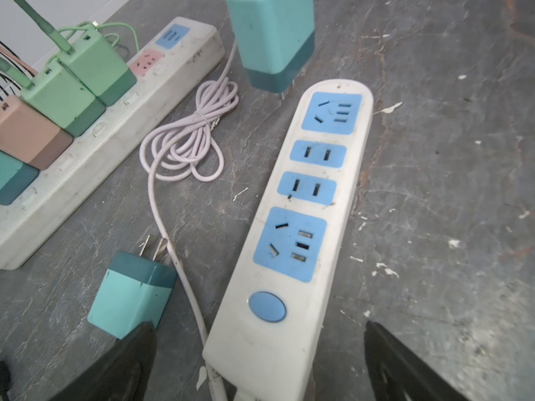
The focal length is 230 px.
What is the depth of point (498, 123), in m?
0.15
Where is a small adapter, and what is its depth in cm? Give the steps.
Pixel: (57, 95)
Opposite edges: (47, 117), (80, 82)
Size in the image = sqrt((80 - 47)^2 + (117 - 82)^2) = 48 px
True size: about 4.1 cm
Distance = focal length * true size / size in the image = 230 * 4.1 / 48 = 19.6 cm
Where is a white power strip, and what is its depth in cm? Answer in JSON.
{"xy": [265, 331], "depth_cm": 11.0}
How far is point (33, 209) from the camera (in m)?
0.20
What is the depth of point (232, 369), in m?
0.11
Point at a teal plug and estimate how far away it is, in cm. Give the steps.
Pixel: (138, 282)
Opposite edges: (105, 273), (167, 300)
Size in the image = sqrt((167 - 105)^2 + (300 - 273)^2) = 68 px
True size: about 4.4 cm
Distance = focal length * true size / size in the image = 230 * 4.4 / 68 = 14.9 cm
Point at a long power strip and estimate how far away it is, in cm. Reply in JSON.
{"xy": [8, 231], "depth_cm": 19.3}
